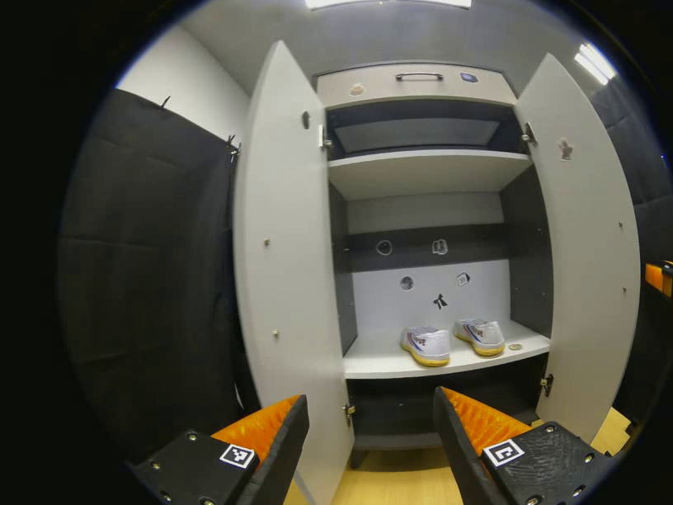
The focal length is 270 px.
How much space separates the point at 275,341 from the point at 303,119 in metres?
0.42

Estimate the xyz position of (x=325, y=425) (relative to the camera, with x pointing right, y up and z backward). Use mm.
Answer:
(-31, -351, -380)

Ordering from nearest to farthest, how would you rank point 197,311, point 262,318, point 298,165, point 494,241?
point 262,318 → point 298,165 → point 494,241 → point 197,311

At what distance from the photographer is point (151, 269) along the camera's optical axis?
3.053 ft

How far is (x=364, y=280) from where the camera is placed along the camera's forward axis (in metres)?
0.85

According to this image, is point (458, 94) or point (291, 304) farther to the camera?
point (458, 94)

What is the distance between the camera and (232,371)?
4.044 ft

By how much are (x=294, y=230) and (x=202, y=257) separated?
106.7cm

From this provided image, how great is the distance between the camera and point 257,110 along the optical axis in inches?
10.59

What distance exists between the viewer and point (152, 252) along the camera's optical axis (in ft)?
3.12

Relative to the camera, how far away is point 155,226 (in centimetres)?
97.2

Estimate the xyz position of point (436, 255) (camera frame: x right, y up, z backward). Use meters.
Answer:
(0.321, -0.007, -0.803)

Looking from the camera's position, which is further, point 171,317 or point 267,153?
point 171,317

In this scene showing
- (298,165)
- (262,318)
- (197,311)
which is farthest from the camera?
(197,311)

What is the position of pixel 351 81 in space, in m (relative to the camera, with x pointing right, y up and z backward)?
(0.022, 0.522, -0.565)

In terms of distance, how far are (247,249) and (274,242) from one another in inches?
2.46

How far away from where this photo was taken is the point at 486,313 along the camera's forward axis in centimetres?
75.8

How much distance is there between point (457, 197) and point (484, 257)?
0.791 feet

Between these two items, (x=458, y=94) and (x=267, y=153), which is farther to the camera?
(x=458, y=94)

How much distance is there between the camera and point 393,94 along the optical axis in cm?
53.2

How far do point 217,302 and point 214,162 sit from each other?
0.90 meters

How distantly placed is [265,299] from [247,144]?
0.634 feet

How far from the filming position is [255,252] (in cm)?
26.4
